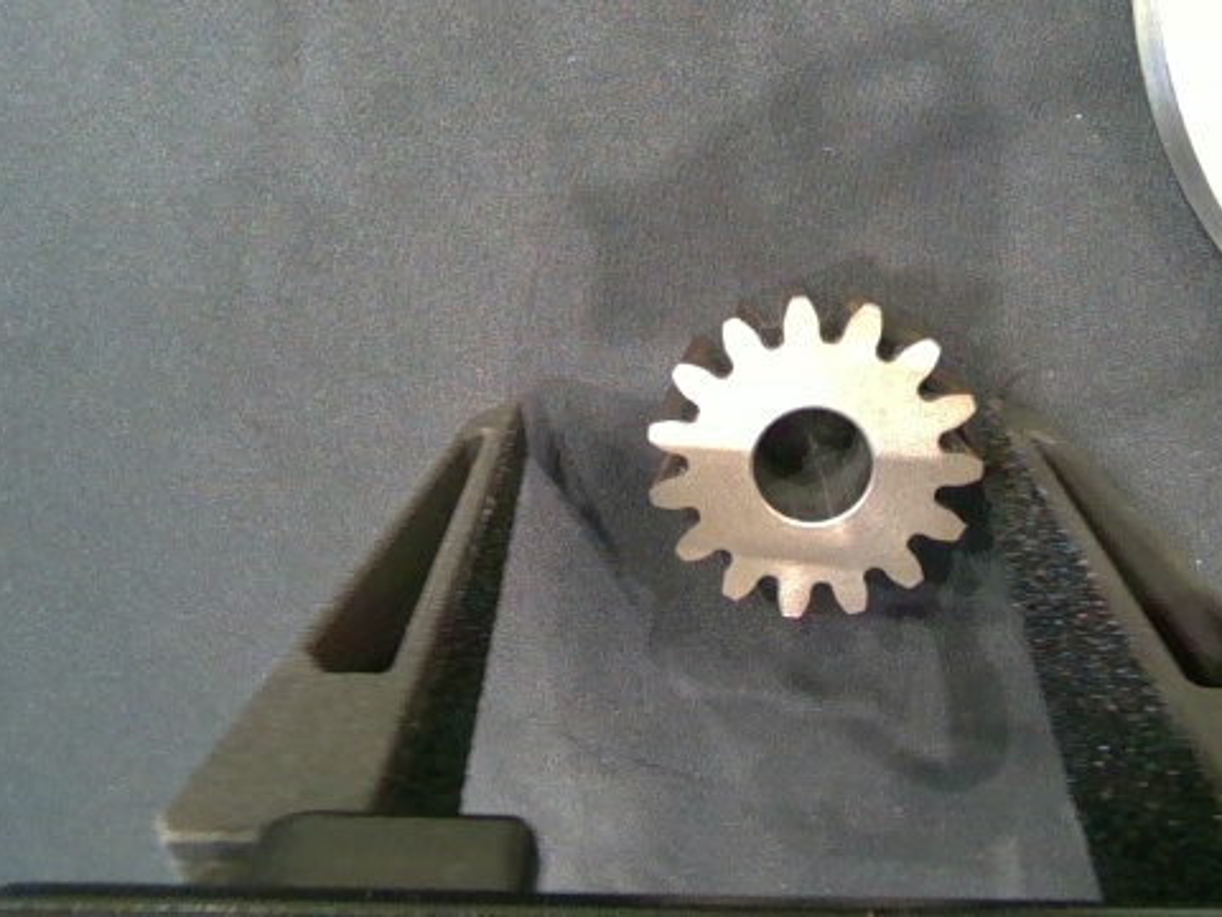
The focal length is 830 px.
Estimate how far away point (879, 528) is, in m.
0.111
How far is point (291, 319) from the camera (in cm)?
13.0
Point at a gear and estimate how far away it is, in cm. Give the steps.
Location: (813, 454)
Edges: (666, 461), (966, 449)
Size in the image = sqrt((966 - 666)^2 + (461 - 449)^2) = 300 px
Physical size ≈ 4.1 cm
Distance from the camera = focal length * physical size / size in the image = 830 * 4.1 / 300 = 11.3 cm
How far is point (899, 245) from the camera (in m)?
0.119
